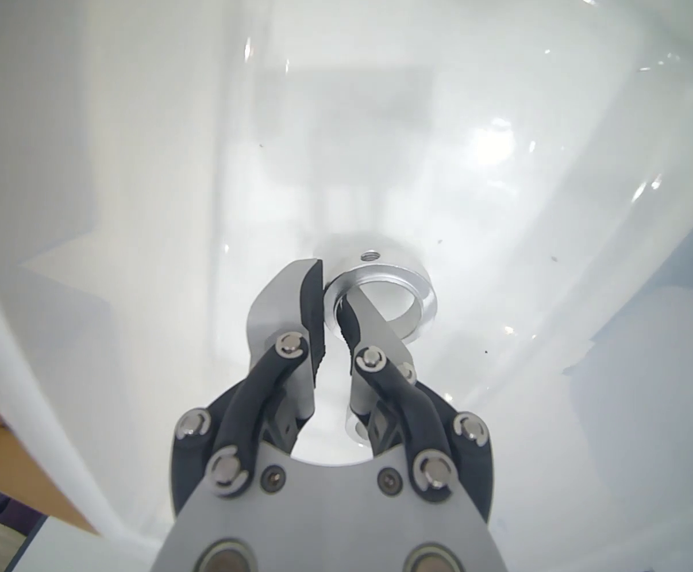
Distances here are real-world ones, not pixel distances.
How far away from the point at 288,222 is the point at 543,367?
169 millimetres

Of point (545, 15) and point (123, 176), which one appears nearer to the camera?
point (545, 15)

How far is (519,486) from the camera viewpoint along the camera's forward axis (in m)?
0.250

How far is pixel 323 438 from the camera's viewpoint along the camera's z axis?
0.728 ft

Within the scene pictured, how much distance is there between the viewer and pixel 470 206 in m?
0.120

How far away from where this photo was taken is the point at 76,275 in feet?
0.514

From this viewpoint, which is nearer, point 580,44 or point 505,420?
point 580,44

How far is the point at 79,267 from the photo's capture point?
15.3 centimetres

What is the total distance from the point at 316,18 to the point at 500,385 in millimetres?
207

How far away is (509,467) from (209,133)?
0.316m

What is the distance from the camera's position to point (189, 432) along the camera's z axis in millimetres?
66

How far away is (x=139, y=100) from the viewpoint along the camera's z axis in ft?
0.348

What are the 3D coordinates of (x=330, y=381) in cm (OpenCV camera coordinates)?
(-1.1, 6.4, 18.4)

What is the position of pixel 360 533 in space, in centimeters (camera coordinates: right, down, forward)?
(0.3, 4.6, 4.9)

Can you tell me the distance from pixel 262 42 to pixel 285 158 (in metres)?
0.041

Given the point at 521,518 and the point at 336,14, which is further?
the point at 521,518

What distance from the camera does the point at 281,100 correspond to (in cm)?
10.4
